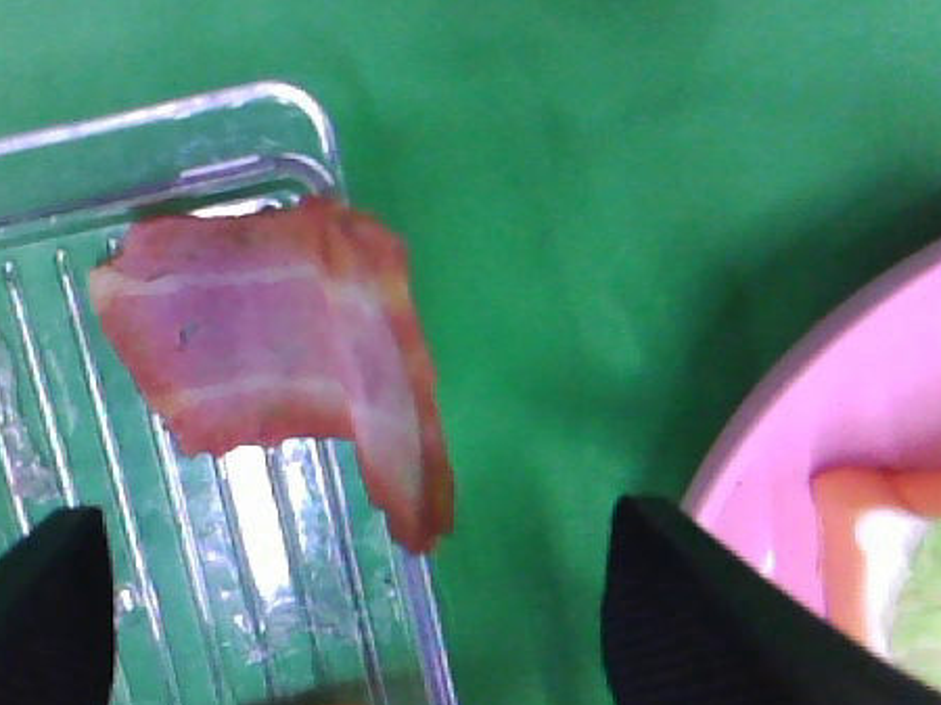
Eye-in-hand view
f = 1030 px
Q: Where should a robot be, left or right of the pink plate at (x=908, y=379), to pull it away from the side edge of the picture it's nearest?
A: left
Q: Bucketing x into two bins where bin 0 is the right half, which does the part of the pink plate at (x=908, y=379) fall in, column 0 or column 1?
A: column 0
